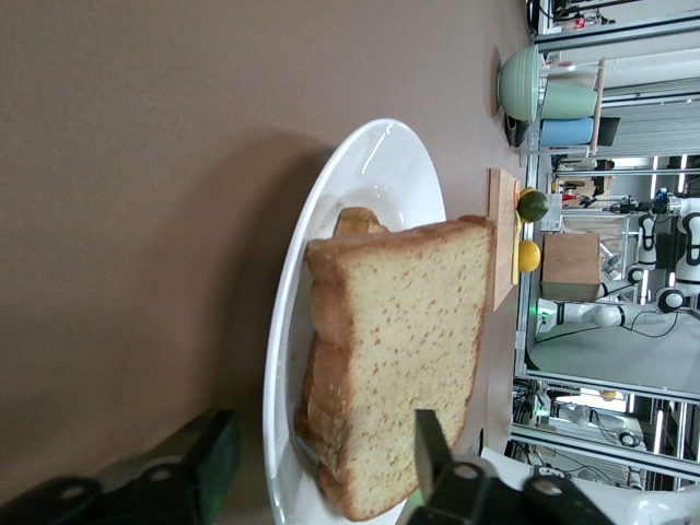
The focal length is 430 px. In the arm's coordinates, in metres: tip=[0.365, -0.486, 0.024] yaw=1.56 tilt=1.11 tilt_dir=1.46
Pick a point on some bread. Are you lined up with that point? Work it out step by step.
Bread: pixel (399, 298)
Spot straight below the gripper: (260, 409)
Gap right in the image ~ 0.035 m
Gap up in the image ~ 0.045 m
Image right, in the arm's axes = (cos(yaw), sin(yaw)) = (cos(1.56), sin(1.56)) = (0.011, 1.000)
Image up, in the arm's axes = (-sin(yaw), cos(yaw)) = (-1.000, 0.011)
Move = gap right * image right + gap up * image up = 0.035 * (0.011, 1.000) + 0.045 * (-1.000, 0.011) = (-0.045, 0.035) m
Target = tip + move = (0.365, -0.486) + (-0.045, 0.035) = (0.320, -0.451) m
Length of the move = sqrt((-0.045)**2 + 0.035**2) = 0.057 m
Lined up (within 0.02 m)? 0.057 >= 0.02, so no
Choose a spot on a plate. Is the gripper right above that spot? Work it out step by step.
Plate: pixel (380, 170)
Spot straight below the gripper: (260, 409)
Gap right in the image ~ 0.083 m
Gap up in the image ~ 0.101 m
Image right, in the arm's axes = (cos(yaw), sin(yaw)) = (cos(1.56), sin(1.56)) = (0.011, 1.000)
Image up, in the arm's axes = (-sin(yaw), cos(yaw)) = (-1.000, 0.011)
Move = gap right * image right + gap up * image up = 0.083 * (0.011, 1.000) + 0.101 * (-1.000, 0.011) = (-0.100, 0.084) m
Target = tip + move = (0.365, -0.486) + (-0.100, 0.084) = (0.265, -0.402) m
Length of the move = sqrt((-0.100)**2 + 0.084**2) = 0.131 m
Lined up (within 0.02 m)? 0.131 >= 0.02, so no
